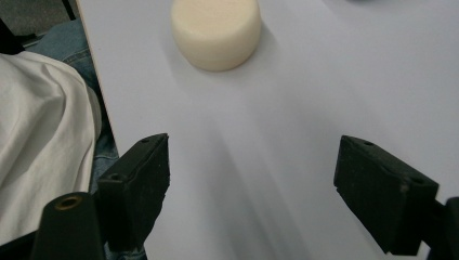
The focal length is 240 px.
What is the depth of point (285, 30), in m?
0.186
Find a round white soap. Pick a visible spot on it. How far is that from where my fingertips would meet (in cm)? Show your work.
Where the fingertips would meet: at (247, 143), depth ≈ 11.2 cm
Round white soap: at (215, 24), depth ≈ 15.2 cm
Forward = object depth - fingertip depth = 15.2 - 11.2 = 4.0 cm
Right of the fingertips ≈ -1.7 cm
Down from the fingertips ≈ -7.5 cm
Distance = √(forward² + right² + down²) = √(4.0² + (-1.7)² + (-7.5)²) = 8.7 cm
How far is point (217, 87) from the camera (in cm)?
17.2
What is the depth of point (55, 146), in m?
0.249
